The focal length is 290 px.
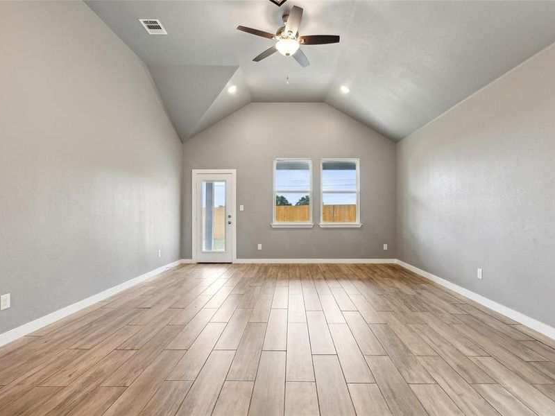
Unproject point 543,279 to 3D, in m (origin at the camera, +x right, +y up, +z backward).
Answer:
(2.41, -0.65, -2.54)

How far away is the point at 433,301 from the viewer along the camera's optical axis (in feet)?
11.5

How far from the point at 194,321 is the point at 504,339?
9.22 feet

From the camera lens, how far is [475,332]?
8.42 feet

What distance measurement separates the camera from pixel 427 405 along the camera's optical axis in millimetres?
1580

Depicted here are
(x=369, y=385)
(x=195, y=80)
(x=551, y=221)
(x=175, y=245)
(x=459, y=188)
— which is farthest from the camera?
(x=175, y=245)

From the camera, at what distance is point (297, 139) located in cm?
642

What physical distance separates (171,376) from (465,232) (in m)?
3.74

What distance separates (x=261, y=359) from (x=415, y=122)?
4651 mm

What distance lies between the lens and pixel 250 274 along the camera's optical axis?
5196 mm

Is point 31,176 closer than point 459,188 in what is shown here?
Yes

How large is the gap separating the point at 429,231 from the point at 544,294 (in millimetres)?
2316

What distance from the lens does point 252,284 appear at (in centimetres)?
447

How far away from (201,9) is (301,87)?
8.36 feet

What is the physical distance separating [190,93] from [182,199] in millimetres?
2205

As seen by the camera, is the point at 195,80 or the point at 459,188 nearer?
the point at 459,188

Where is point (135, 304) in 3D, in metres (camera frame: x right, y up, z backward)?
(-1.67, -1.14, -3.54)

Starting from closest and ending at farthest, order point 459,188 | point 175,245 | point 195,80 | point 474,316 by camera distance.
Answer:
point 474,316, point 459,188, point 195,80, point 175,245

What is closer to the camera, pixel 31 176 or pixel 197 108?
pixel 31 176

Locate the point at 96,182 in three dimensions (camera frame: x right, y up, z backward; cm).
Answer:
(-219, 31, -364)

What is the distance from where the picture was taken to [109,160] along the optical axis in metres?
3.91

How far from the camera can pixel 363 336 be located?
2.52m

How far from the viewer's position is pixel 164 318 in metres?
3.04
